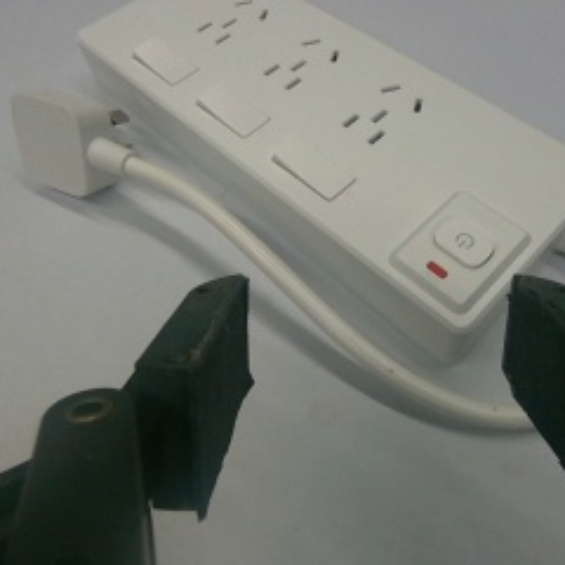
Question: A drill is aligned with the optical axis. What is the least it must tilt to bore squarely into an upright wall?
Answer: 59°.

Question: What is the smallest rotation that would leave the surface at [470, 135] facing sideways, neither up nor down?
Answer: 89°.

